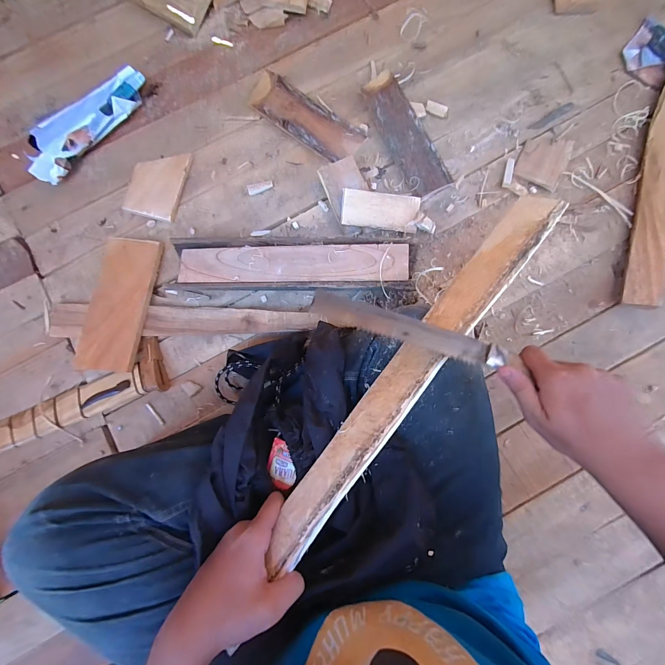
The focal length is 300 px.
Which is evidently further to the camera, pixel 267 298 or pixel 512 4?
pixel 512 4

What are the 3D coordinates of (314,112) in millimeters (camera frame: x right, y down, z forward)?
(-35, -423, 582)

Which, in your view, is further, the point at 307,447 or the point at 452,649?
the point at 307,447

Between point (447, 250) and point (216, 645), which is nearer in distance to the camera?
point (216, 645)

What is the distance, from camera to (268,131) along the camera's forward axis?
0.60m

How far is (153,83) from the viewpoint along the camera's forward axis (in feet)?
2.02

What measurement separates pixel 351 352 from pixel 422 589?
25.8cm

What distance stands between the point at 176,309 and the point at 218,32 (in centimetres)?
59.2

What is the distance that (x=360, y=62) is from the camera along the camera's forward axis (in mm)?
620

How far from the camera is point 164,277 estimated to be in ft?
1.85

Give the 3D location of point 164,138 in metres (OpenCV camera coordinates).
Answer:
(-0.334, -0.387, 0.602)

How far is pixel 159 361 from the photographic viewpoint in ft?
1.76

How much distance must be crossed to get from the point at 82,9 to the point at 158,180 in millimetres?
447

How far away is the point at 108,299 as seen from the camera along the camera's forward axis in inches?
20.50

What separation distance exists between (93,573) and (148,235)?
20.52 inches

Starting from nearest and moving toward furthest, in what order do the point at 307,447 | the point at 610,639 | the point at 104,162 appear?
the point at 307,447, the point at 610,639, the point at 104,162

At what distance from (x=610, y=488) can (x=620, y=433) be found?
0.05 metres

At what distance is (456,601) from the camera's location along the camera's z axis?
304mm

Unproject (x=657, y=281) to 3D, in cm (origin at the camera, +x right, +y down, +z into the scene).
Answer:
(53.3, -8.4, 49.7)

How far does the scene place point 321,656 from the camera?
26.9 cm

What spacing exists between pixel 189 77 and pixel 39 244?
1.461 ft

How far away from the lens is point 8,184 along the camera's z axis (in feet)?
1.90

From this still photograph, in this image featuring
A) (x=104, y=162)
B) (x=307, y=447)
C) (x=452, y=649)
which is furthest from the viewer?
(x=104, y=162)
